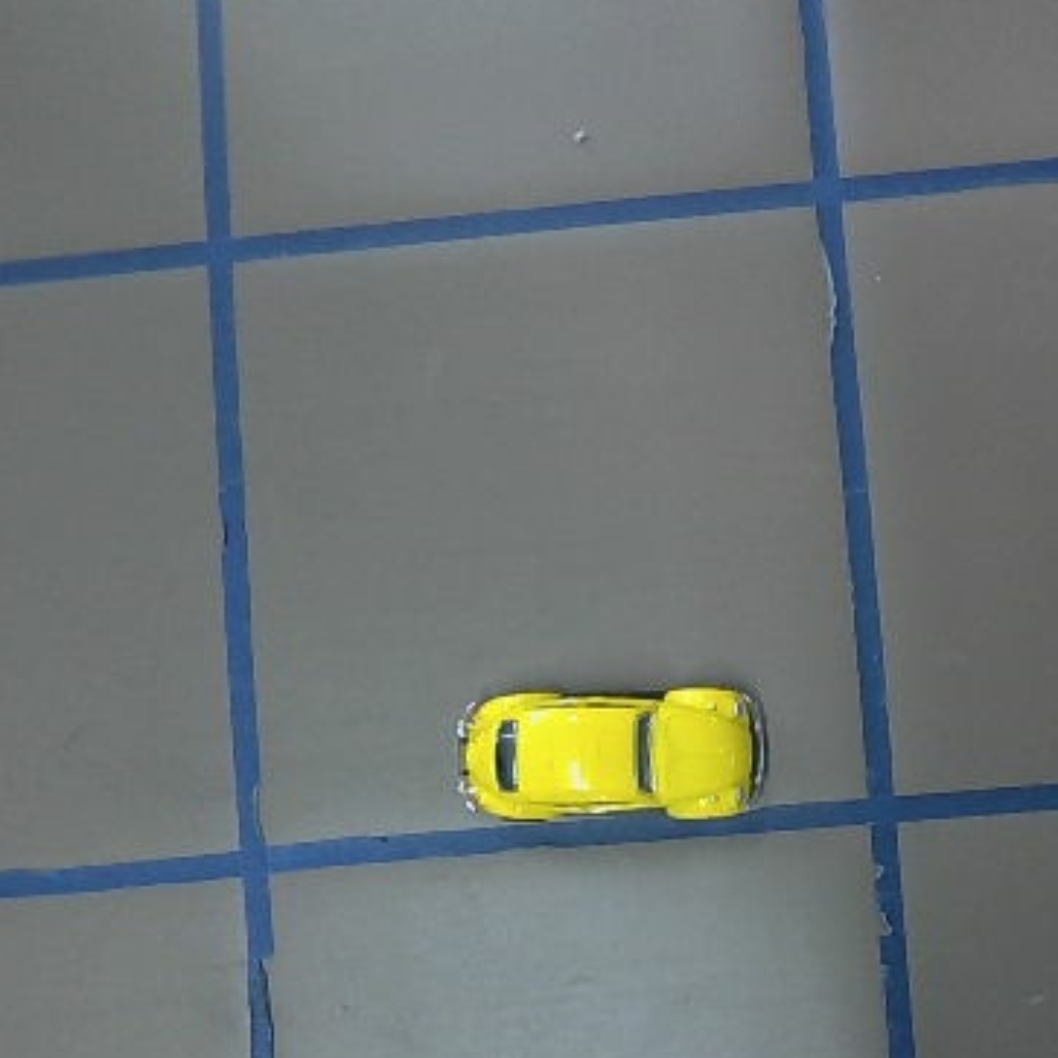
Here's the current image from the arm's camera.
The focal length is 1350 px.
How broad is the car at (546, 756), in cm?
4.2 centimeters

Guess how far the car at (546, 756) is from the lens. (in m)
0.476 meters

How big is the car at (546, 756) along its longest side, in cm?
11.1 centimeters

